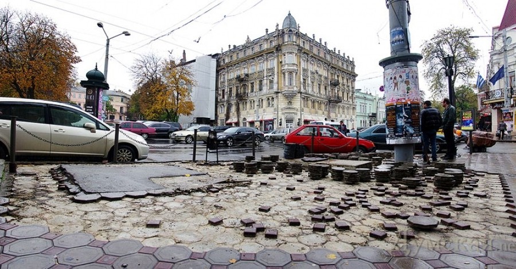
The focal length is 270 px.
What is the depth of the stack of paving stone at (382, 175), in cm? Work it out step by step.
Edges: (374, 175), (391, 175)
Physical span ≈ 35.1 cm
Span in the image = 391 − 374 = 17 px
Distance from the camera = focal length × physical span ÷ span in the image = 270 × 35.1 ÷ 17 = 557.5 cm
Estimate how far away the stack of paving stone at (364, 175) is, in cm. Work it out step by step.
Edges: (355, 169), (370, 169)
Physical span ≈ 32.2 cm
Span in the image = 370 − 355 = 15 px
Distance from the camera = focal length × physical span ÷ span in the image = 270 × 32.2 ÷ 15 = 579.6 cm
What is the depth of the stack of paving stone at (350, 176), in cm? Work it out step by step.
Edges: (343, 177), (359, 177)
Physical span ≈ 32.3 cm
Span in the image = 359 − 343 = 16 px
Distance from the camera = focal length × physical span ÷ span in the image = 270 × 32.3 ÷ 16 = 545.1 cm
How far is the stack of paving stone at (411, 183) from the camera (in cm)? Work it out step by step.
Edges: (401, 181), (421, 182)
Physical span ≈ 36.6 cm
Span in the image = √((421 − 401)² + (182 − 181)²) = 20 px
Distance from the camera = focal length × physical span ÷ span in the image = 270 × 36.6 ÷ 20 = 494.1 cm
